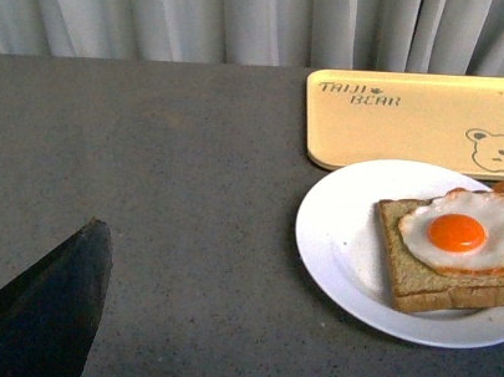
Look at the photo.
Q1. Is the egg slice at column 462, row 264 within a radius of 0.7 m around the gripper fingertips?
A1. yes

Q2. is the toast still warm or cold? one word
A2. Unknown

Q3. how much further does the gripper need to advance to be level with the plate at column 344, row 258
Give it in meters. Digits only.
A3. 0.225

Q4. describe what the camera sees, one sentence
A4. A white plate with a slice of toast and a fried egg sits on a dark speckled surface, next to a yellow board with a bear drawing and lettering, with a black shape at the lower left edge.

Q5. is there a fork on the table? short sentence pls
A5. No, there's no fork in view.

Q6. left/right + up/down from the tool axis to the plate at column 344, row 258
Give it in meters. Digits only. Count right and up as positive.
A6. +0.059, -0.223

